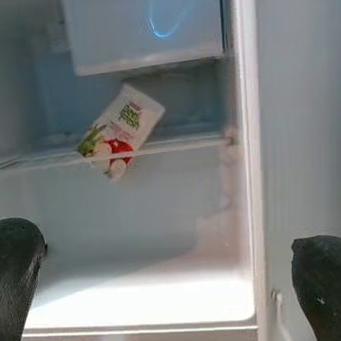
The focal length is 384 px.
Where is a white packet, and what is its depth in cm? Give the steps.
Position in the image: (119, 130)
Opposite edges: (101, 158), (145, 94)
Apparent size = sqrt((145 - 101)^2 + (158 - 94)^2) = 78 px
Physical size: about 11.2 cm
Distance from the camera = focal length * physical size / apparent size = 384 * 11.2 / 78 = 55.1 cm
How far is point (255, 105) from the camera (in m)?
0.277
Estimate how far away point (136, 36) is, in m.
0.469
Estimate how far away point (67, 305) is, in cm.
52.0
